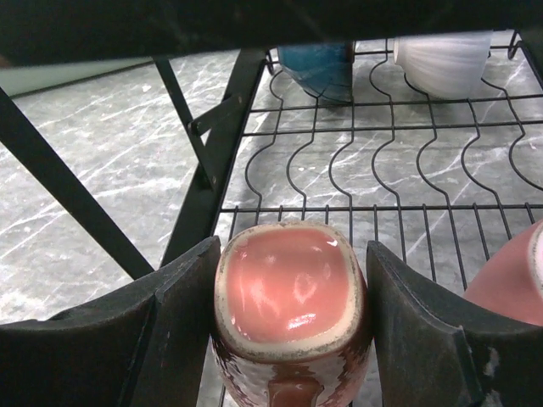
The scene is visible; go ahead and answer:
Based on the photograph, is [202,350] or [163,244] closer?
[202,350]

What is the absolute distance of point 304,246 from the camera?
115 mm

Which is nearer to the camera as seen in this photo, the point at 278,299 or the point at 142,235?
the point at 278,299

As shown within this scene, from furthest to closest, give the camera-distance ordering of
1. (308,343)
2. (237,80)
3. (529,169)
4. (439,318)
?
(237,80) > (529,169) > (308,343) > (439,318)

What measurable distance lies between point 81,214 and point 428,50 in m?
0.306

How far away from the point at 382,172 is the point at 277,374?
0.821ft

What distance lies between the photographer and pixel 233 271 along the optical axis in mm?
113

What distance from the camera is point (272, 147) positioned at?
0.366 metres

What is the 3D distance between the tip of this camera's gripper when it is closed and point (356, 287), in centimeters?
4.6

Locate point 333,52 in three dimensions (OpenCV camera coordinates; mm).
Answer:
(54, -131, 312)

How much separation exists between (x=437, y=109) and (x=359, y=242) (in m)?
0.177

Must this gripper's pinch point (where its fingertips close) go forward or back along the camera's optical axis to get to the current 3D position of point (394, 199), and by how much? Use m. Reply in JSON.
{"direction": "forward", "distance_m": 0.148}

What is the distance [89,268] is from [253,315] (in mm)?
256

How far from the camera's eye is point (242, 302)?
107 millimetres

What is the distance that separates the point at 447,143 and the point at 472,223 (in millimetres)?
91

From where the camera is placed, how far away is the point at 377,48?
1.454 feet

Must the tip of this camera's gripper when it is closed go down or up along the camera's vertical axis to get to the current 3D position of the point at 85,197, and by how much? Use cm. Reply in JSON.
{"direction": "up", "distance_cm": 2.1}

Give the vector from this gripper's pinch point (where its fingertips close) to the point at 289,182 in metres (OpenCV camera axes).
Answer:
(0.007, -0.037, 0.182)

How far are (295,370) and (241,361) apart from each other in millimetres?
15

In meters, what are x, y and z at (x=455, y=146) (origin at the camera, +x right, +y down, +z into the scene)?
(0.169, -0.053, 0.321)

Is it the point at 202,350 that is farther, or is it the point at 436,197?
the point at 436,197

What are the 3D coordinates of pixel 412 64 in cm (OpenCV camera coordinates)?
(13.6, -13.5, 34.1)

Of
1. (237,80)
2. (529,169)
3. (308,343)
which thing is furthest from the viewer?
(237,80)

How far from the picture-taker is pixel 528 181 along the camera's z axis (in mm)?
279

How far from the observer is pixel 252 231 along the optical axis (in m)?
0.121

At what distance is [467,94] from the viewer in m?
0.351

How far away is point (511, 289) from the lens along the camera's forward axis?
0.405 ft
